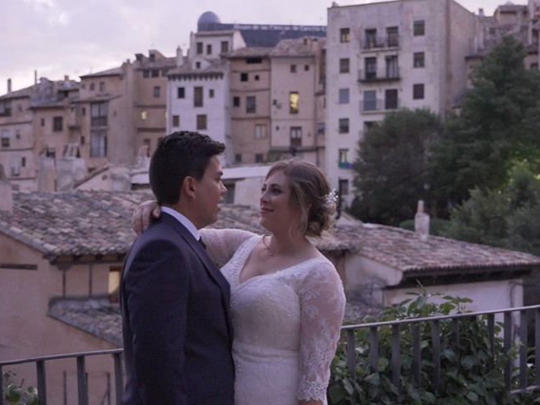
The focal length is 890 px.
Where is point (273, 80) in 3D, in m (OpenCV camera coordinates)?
(0.30, -9.55, 69.97)

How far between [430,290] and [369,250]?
198cm

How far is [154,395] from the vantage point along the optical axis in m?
2.66

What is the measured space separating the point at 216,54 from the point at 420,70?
2076 centimetres

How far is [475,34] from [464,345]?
203 feet

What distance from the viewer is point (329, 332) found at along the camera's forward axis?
122 inches

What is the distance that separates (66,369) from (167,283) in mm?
12563

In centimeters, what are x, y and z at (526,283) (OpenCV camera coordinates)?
(799, 251, 2752)

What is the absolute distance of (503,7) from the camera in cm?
7621

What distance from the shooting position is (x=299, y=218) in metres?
3.24

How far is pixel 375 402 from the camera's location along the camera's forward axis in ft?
15.3

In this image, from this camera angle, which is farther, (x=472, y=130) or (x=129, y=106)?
(x=129, y=106)

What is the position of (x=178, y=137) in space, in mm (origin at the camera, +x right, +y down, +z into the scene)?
(-306, -219, 3001)

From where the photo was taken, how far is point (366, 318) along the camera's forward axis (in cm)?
532

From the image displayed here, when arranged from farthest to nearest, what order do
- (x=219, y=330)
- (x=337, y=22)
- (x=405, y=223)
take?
(x=337, y=22), (x=405, y=223), (x=219, y=330)

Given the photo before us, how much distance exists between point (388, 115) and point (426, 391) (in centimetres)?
5366

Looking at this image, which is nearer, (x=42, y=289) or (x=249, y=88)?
(x=42, y=289)

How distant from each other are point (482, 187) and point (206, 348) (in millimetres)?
48163

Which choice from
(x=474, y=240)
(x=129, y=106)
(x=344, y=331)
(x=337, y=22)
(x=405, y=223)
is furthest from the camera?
(x=129, y=106)

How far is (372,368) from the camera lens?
15.5 feet

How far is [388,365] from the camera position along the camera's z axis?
4.78 meters

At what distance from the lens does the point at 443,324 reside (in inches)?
200

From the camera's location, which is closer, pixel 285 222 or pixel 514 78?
pixel 285 222
